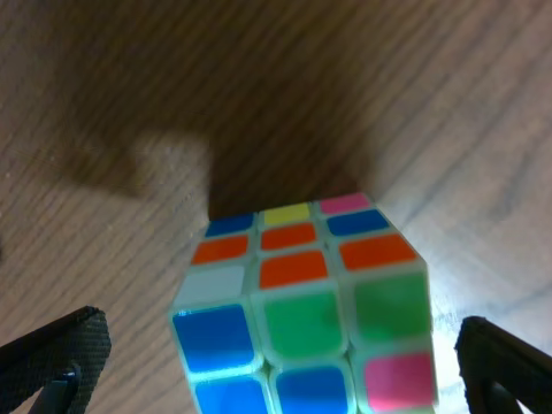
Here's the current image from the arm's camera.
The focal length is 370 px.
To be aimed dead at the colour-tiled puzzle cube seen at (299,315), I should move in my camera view up.
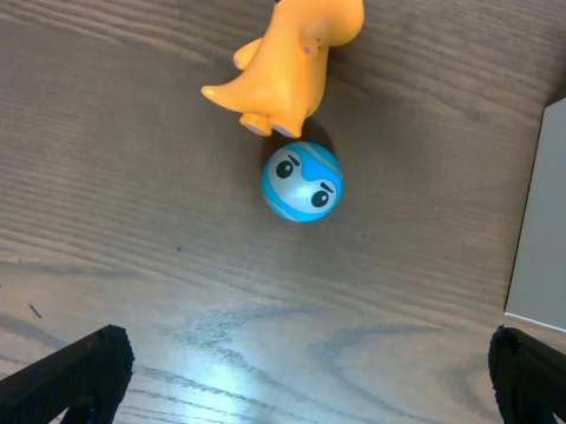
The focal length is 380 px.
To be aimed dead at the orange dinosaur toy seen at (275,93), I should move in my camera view up.
